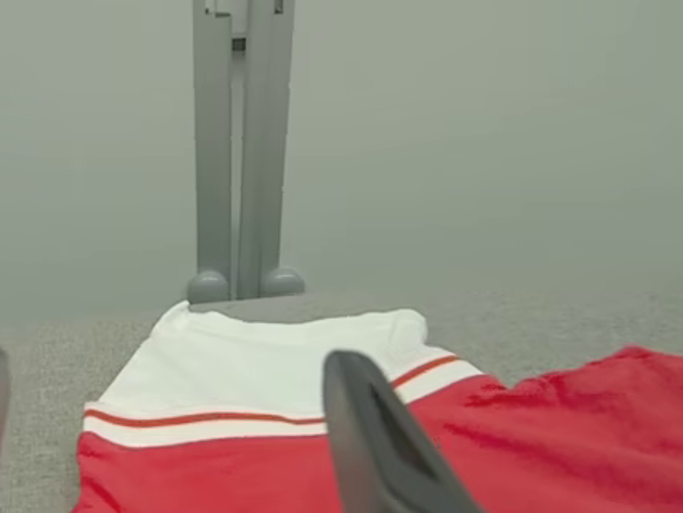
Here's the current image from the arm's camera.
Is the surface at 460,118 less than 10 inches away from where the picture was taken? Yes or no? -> no
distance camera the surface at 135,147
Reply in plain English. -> 26 inches, roughly.
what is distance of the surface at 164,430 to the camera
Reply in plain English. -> Roughly 11 inches from the viewpoint.
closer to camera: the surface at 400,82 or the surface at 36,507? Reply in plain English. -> The surface at 36,507 is closer.
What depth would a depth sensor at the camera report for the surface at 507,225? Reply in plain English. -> The depth is 32 inches.
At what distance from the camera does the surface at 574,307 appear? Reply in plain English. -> It's roughly 17 inches from the lens.
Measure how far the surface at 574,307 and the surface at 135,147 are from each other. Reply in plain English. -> Roughly 15 inches in a straight line.
